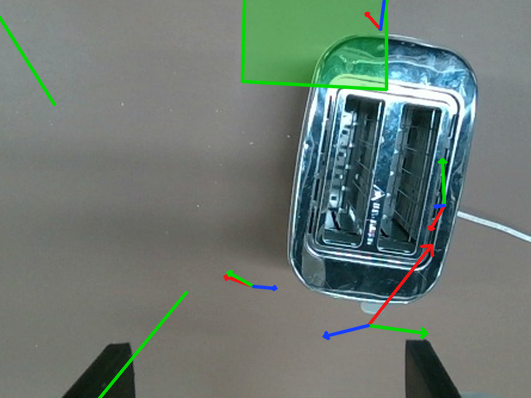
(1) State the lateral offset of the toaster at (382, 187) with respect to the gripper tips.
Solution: Right: 90 mm
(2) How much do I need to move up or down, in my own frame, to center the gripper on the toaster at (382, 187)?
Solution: Up: 23 mm
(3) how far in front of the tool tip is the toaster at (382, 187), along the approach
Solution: Approximately 268 mm
